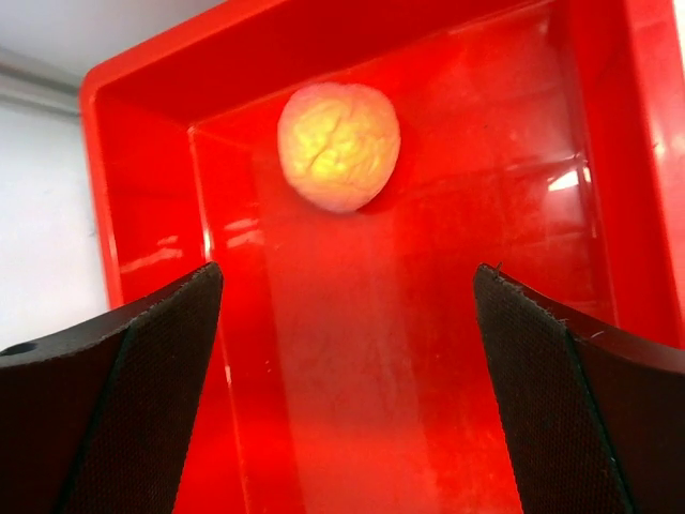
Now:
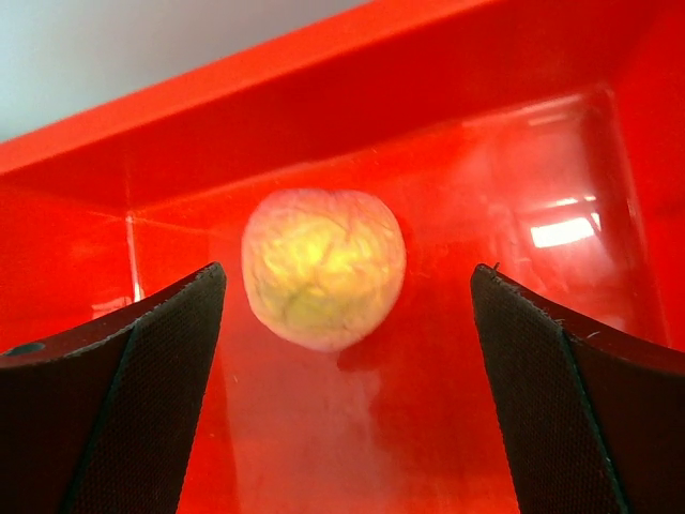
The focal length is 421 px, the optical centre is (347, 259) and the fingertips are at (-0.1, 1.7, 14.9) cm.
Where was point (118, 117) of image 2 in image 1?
[186, 34]
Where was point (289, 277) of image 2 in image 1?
[312, 143]
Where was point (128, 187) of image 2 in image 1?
[192, 102]
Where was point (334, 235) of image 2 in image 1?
[342, 110]
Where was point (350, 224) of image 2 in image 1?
[354, 103]
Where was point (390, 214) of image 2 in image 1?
[386, 100]
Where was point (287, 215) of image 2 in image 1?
[309, 99]
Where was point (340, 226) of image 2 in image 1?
[347, 104]
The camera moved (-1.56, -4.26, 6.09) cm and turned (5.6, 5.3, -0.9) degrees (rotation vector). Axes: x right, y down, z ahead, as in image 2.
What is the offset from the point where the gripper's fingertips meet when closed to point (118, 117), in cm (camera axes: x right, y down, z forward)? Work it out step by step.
Same point in image 1: (186, 34)
Lens distortion: small
Corrected for the turn = (186, 34) rotated by (-5.6, -5.3, 0.9) degrees = (152, 74)
Disparity in y = 74 − 117 = -43 px
Pixels from centre = 74 − 259 = -185 px
Depth = (focal length × move down − pixels from centre × move ahead) ÷ disparity = (421 × (-4.26) − (-185) × 6.09) ÷ (-43) = (-1793.46 − (-1126.65)) ÷ (-43) = -666.81 ÷ (-43) = 15.5 cm
Right of the camera ≈ -8.6 cm
Down from the camera ≈ -5.4 cm
Offset = (right, down, depth) − fingertips = (-8.6, -5.4, 15.5) − (-0.1, 1.7, 14.9) = (-8.5, -7.1, 0.6) cm
Between the fingers? no
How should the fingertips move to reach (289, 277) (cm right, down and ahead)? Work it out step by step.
Same point in image 1: (312, 143)
Lens distortion: small
Corrected for the turn = (312, 143) rotated by (-5.6, -5.3, 0.9) degrees = (275, 184)
Disparity in y = 184 − 277 = -93 px
Pixels from centre = 184 − 259 = -75 px
Depth = (focal length × move down − pixels from centre × move ahead) ÷ disparity = (421 × (-4.26) − (-75) × 6.09) ÷ (-93) = (-1793.46 − (-456.75)) ÷ (-93) = -1336.71 ÷ (-93) = 14.4 cm
Right of the camera = (x − centre x) × depth ÷ focal length = (289 − 347) × 14.4 ÷ 421 = -2.0 cm
Down from the camera = (y − centre y) × depth ÷ focal length = (277 − 259) × 14.4 ÷ 421 = 0.6 cm
Offset = (right, down, depth) − fingertips = (-2.0, 0.6, 14.4) − (-0.1, 1.7, 14.9) = (-1.9, -1.1, -0.5) cm
Between the fingers? maybe
